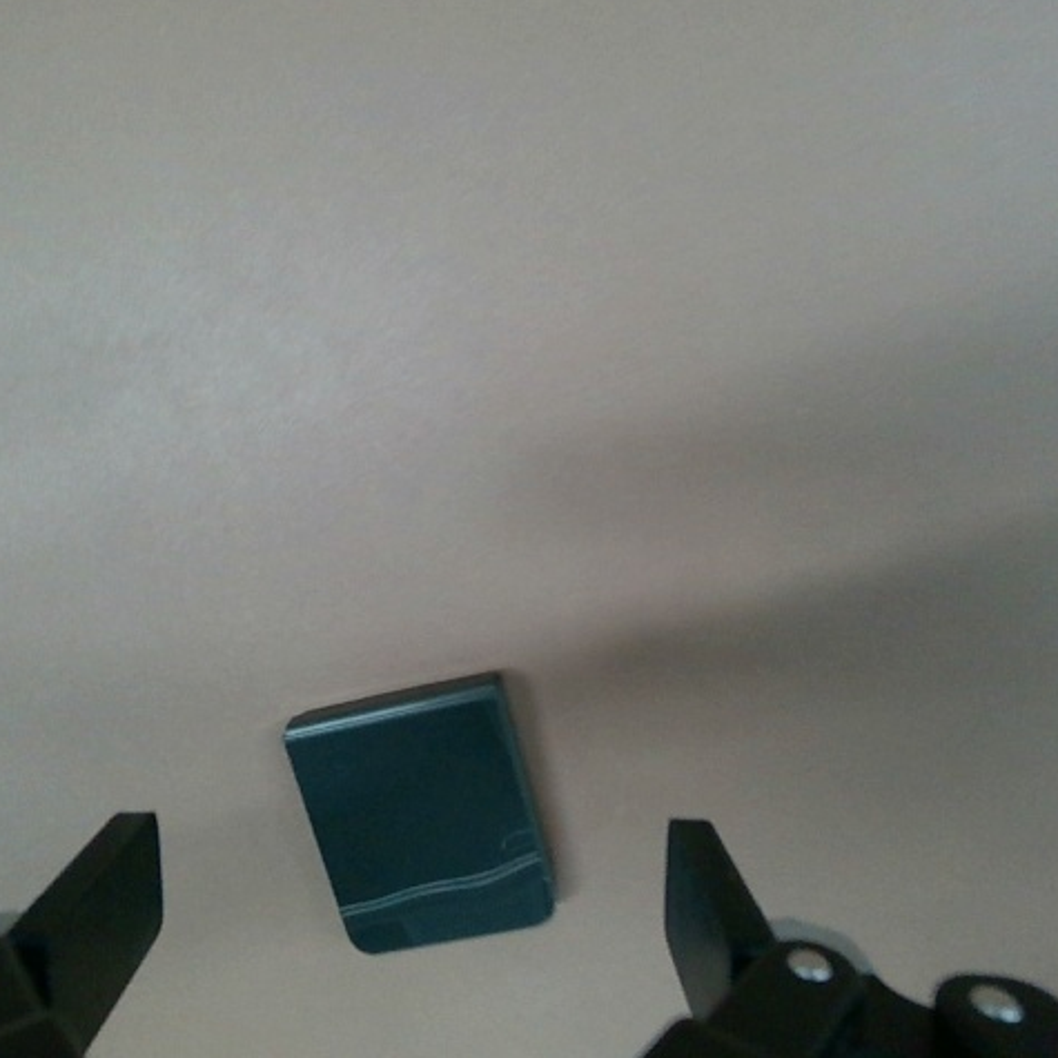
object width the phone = 7.1 cm.
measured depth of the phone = 27.3 cm.
